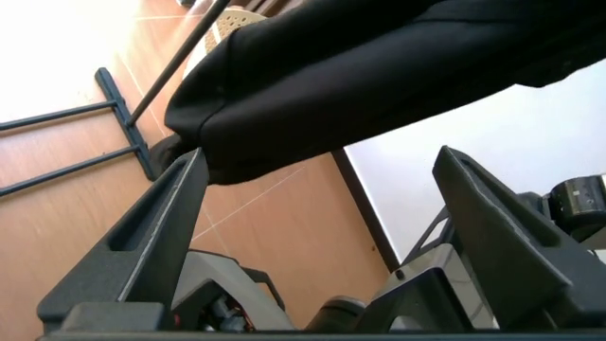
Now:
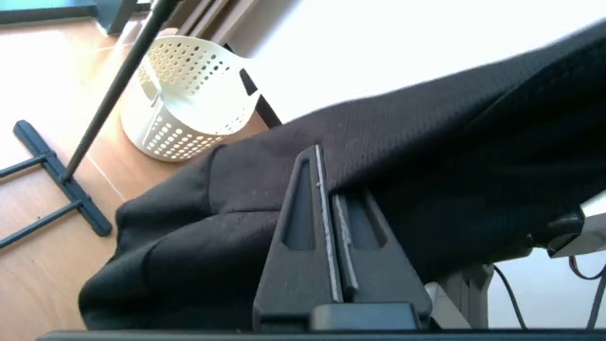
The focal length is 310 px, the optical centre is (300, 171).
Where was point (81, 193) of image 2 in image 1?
[140, 139]
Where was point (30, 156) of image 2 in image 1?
[105, 100]
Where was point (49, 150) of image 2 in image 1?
[120, 97]
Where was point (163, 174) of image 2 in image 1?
hidden
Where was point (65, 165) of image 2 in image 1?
[131, 112]
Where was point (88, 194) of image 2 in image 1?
[145, 141]
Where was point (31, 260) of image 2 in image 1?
[93, 187]
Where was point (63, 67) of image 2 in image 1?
[141, 28]
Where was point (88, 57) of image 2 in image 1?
[163, 22]
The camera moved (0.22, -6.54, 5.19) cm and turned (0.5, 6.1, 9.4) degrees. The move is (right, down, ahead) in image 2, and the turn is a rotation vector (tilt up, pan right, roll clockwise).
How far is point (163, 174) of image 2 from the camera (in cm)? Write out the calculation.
In image 1: hidden, so can't triangulate
Depth ≈ 110.8 cm
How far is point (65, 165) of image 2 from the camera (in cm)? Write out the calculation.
In image 1: (131, 112)
Lens distortion: small
Without the rotation = (131, 112) rotated by (-0.5, -6.1, -9.4) degrees = (78, 144)
Disparity in y = 144 - 165 = -21 px
Pixels from centre = 144 - 171 = -27 px
Depth = (focal length * move down - pixels from centre * move ahead) / disparity = (310 * (-6.54) - (-27) * 5.19) / (-21) = (-2027.4 - (-140.13)) / (-21) = -1887.27 / (-21) = 89.9 cm
